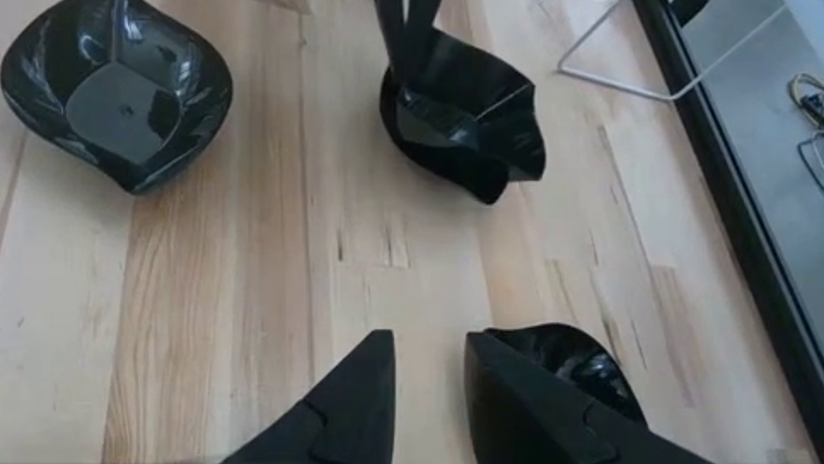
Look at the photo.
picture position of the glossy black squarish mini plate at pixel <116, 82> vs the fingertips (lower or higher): Higher
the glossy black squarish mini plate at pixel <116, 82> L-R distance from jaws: Left: 4.9 inches
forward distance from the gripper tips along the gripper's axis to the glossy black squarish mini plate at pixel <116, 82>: 6.3 inches
